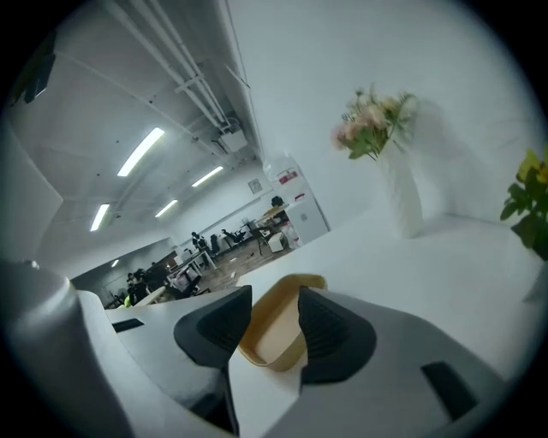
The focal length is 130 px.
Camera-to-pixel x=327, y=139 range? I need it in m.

0.49 metres

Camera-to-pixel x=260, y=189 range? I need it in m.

5.32 metres

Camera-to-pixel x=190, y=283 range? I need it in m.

1.99 metres

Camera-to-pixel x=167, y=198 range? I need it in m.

4.47 metres

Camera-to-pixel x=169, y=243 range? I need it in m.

5.14 metres

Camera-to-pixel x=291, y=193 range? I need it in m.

1.22 metres

